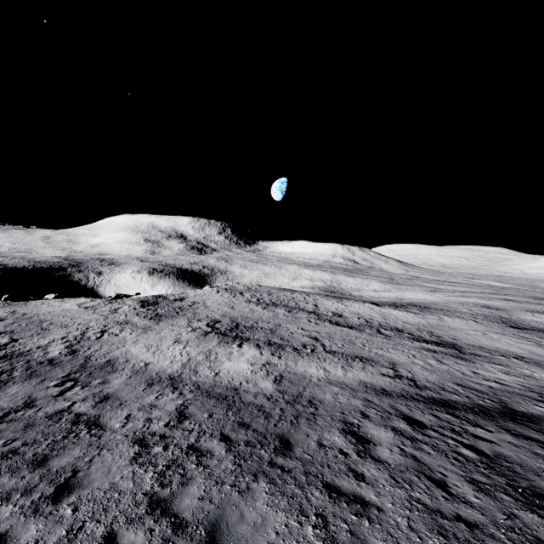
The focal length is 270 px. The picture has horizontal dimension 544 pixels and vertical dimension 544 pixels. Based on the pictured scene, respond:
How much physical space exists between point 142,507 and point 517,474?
989 centimetres

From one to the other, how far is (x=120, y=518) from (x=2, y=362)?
15.8 meters

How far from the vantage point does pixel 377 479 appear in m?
7.15

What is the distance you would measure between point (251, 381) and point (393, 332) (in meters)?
21.4

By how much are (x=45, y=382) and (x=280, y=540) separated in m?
13.7

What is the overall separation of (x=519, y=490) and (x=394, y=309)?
41458 mm

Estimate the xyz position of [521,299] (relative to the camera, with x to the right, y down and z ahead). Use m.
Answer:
(69.53, 7.70, 75.81)

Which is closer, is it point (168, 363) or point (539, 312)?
point (168, 363)

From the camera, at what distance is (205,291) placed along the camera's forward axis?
4941 centimetres

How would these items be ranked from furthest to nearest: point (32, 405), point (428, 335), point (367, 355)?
1. point (428, 335)
2. point (367, 355)
3. point (32, 405)

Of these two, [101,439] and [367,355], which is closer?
[101,439]

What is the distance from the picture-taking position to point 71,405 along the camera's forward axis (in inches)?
435

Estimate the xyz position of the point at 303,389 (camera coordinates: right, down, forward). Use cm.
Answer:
(161, 610, 1410)

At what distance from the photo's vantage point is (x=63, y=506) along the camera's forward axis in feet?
19.2

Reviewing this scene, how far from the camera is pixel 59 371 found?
48.0 ft

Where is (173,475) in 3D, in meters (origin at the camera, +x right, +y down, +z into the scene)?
(-2.50, 5.17, 6.91)

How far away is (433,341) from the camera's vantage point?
27938mm

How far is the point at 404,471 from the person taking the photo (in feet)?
24.8

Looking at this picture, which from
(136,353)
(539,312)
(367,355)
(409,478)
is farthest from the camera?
(539,312)

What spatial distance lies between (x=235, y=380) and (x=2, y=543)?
10471 mm

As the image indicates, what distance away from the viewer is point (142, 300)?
38.4 meters

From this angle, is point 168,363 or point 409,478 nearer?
point 409,478

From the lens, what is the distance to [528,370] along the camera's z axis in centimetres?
1997
